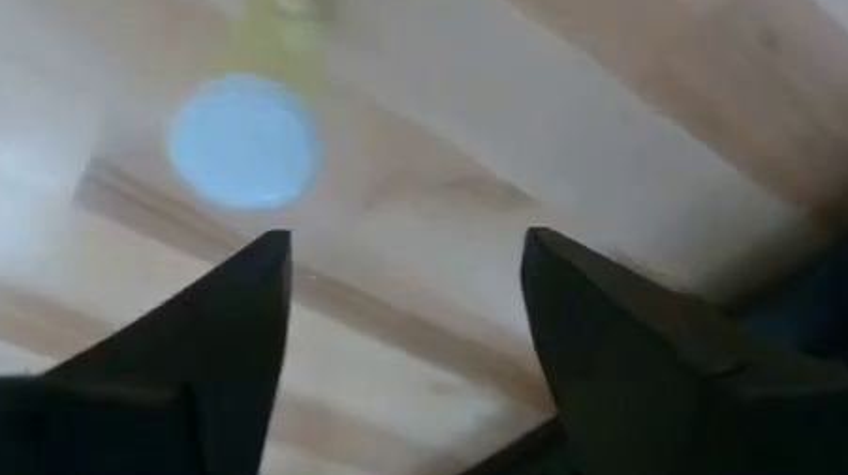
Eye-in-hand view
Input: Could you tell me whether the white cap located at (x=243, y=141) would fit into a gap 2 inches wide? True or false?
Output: true
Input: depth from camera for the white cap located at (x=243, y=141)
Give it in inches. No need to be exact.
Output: 4
